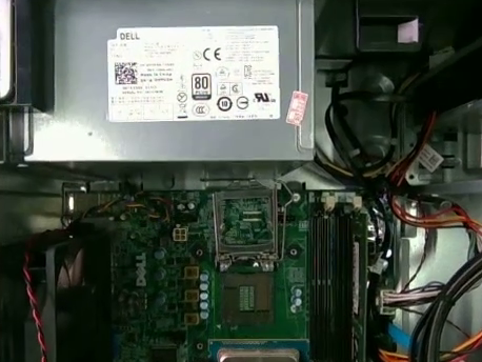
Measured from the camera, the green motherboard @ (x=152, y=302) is 331 millimeters away.
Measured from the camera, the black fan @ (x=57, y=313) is 191 millimeters away.
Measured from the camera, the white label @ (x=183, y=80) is 188 millimeters away.
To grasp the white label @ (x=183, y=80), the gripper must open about 42 millimeters.
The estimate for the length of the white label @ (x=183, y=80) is 77 millimeters.
